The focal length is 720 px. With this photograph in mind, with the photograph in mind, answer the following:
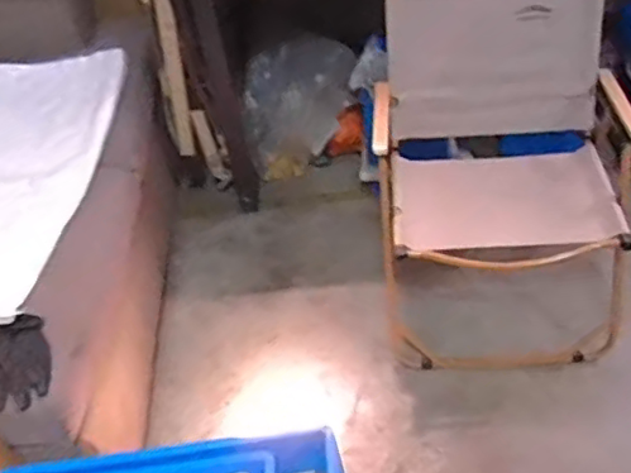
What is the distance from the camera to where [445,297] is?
183.6 centimetres

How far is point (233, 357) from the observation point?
170.1 centimetres

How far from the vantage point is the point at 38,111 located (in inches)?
71.98

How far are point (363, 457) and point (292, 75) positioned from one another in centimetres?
109.3

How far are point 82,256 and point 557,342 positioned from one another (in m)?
1.161

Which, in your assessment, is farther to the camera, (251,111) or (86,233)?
(251,111)

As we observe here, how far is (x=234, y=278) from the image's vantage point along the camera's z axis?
1.950 m

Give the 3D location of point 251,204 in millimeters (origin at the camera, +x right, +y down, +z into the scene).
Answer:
(-188, -94, 2154)

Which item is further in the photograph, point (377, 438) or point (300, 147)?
point (300, 147)

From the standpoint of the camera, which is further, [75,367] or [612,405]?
[612,405]

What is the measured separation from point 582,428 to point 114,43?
58.92 inches

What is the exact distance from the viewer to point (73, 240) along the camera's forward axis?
145.8 centimetres

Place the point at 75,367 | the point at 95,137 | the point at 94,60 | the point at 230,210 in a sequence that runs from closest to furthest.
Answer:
the point at 75,367 → the point at 95,137 → the point at 94,60 → the point at 230,210

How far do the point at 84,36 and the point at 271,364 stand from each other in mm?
997

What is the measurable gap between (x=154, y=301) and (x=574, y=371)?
3.307 ft

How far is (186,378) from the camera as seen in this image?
66.28 inches

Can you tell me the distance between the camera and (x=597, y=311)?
183.3cm

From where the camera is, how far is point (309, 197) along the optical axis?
2196mm

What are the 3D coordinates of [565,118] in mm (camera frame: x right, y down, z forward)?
(583, -273, 1638)

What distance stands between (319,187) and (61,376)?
111.8 cm

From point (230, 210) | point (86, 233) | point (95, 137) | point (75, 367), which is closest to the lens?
point (75, 367)

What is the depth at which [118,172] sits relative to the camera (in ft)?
5.478

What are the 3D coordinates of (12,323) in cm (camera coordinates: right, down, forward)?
(-53.7, 15.6, 130.8)
